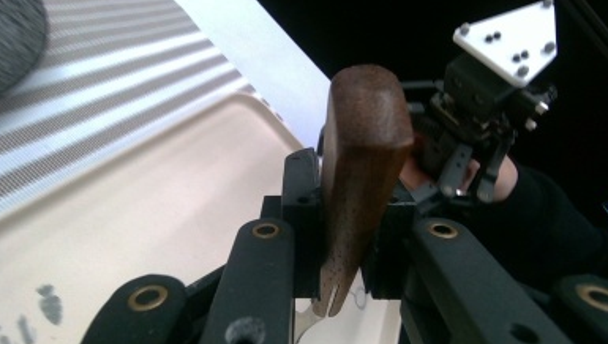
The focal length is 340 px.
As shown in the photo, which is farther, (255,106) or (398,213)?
(255,106)

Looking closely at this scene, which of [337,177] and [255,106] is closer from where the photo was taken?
[337,177]

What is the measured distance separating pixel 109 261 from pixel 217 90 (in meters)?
0.202

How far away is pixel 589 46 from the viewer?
835 mm

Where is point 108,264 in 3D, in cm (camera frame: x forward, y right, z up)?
(19.4, -11.3, -5.3)

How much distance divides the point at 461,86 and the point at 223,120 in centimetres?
20.3

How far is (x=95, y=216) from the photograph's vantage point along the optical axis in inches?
7.95

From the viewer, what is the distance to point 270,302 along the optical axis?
5.6cm

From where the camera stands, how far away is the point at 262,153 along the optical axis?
334 mm

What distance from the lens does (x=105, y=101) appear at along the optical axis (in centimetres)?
25.1

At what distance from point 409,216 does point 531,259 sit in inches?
13.16

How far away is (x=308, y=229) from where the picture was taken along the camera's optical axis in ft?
0.277

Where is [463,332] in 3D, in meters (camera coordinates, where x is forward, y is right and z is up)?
(0.054, 0.025, -0.025)

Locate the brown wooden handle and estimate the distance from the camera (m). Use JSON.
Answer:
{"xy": [362, 166], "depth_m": 0.060}

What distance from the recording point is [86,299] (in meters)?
0.178

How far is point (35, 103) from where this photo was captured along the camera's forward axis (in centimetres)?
21.7

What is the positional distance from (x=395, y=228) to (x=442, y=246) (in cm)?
1.2

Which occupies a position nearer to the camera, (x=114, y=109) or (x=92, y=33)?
(x=114, y=109)
